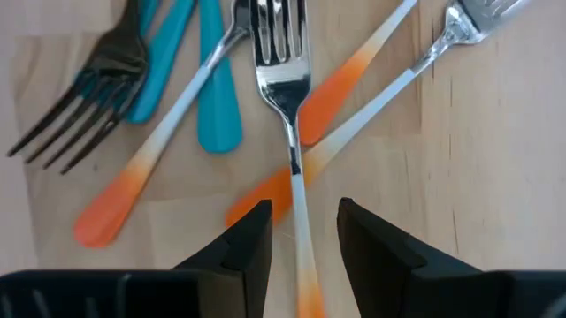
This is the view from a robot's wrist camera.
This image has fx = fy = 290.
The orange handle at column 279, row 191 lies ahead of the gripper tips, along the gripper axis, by 23 mm.
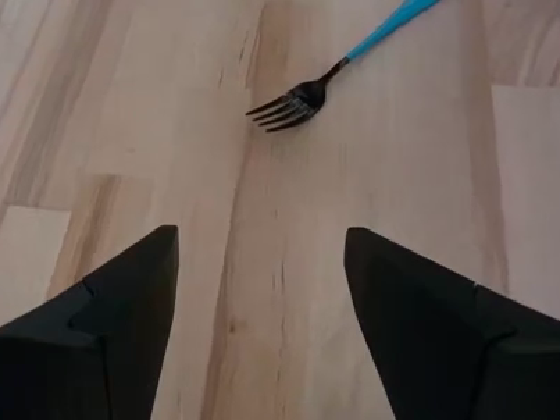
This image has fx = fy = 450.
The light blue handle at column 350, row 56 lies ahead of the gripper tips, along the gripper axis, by 188 mm.
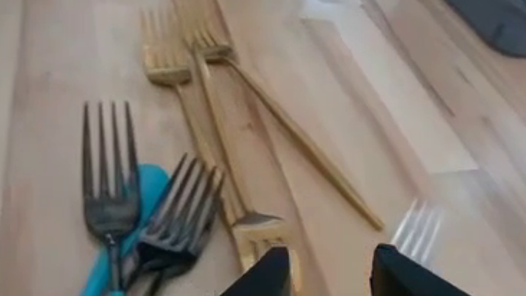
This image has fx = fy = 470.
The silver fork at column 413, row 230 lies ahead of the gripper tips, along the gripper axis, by 134 mm.
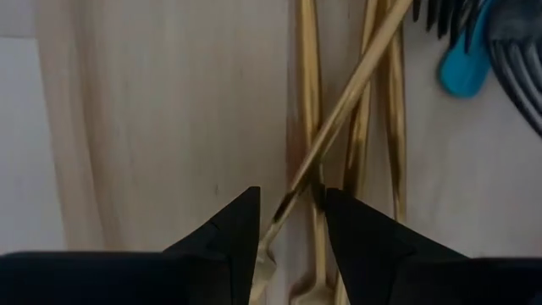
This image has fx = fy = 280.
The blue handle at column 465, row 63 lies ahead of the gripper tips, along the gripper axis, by 22 mm.
